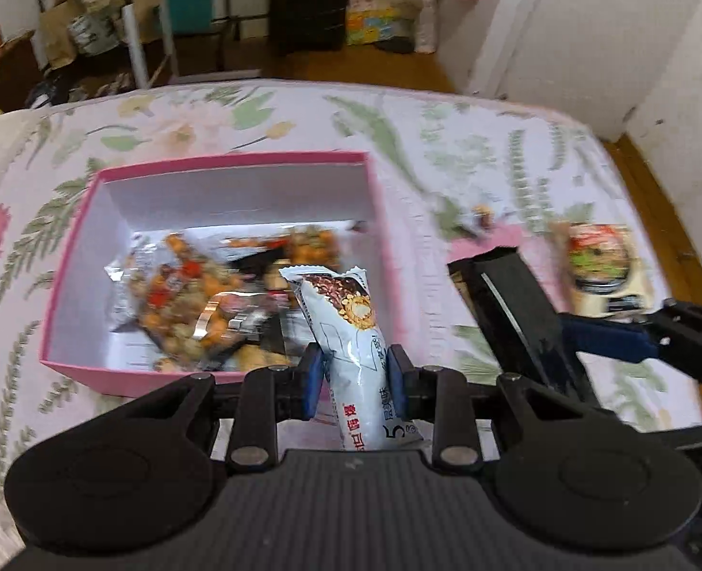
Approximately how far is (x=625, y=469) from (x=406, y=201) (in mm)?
423

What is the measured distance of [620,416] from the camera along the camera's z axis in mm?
333

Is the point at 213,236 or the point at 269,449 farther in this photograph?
the point at 213,236

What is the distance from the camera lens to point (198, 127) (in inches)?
18.98

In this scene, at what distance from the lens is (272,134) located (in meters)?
0.485

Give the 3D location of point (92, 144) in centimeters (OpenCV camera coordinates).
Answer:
(-43.4, -22.9, 44.8)

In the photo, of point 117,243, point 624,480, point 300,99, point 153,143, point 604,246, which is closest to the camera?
point 624,480

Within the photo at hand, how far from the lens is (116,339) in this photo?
317 millimetres

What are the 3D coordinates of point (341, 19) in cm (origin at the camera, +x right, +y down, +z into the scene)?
(-4.3, -121.9, 131.6)

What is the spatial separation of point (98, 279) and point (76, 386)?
0.400ft

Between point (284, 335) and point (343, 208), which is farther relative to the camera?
point (343, 208)

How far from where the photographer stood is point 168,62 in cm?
104.5

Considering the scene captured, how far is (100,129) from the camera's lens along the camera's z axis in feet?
1.530

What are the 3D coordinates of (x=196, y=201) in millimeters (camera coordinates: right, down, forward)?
(-168, -90, 357)

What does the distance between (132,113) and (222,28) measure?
1.094m

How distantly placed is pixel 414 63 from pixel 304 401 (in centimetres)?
182.3

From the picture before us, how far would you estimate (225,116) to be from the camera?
19.61 inches

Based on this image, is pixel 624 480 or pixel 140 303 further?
pixel 140 303

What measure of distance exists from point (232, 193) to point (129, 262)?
0.138 metres

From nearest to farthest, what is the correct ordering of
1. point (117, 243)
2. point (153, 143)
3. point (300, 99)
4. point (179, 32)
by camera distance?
point (117, 243) → point (153, 143) → point (300, 99) → point (179, 32)

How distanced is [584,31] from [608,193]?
1107 millimetres

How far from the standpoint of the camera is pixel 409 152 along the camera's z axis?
0.490m

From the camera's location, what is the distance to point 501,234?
17.22 inches
